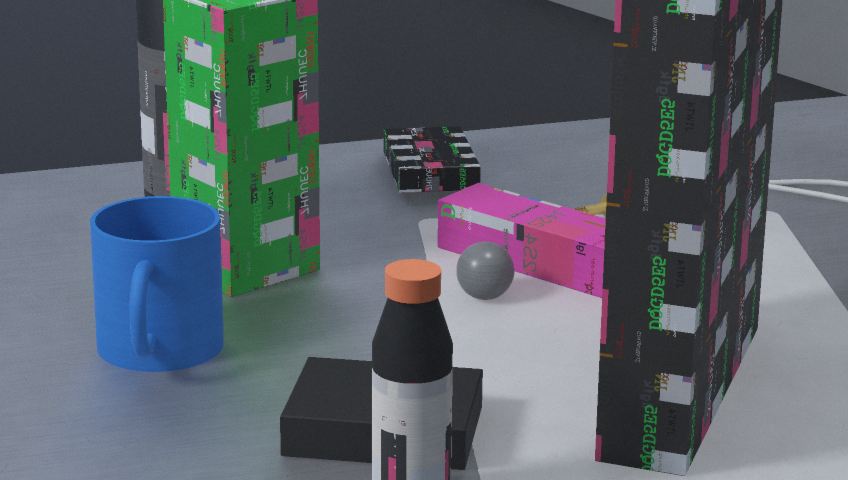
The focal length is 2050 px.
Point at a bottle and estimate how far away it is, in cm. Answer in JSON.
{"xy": [412, 377], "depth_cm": 108.6}
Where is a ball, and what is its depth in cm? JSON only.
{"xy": [485, 270], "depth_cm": 137.7}
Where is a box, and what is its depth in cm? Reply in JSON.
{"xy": [430, 159], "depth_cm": 161.0}
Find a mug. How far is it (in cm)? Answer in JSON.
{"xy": [157, 283], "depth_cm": 126.9}
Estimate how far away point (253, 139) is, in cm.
137.5
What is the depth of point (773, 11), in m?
1.248
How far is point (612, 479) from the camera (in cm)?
116.3
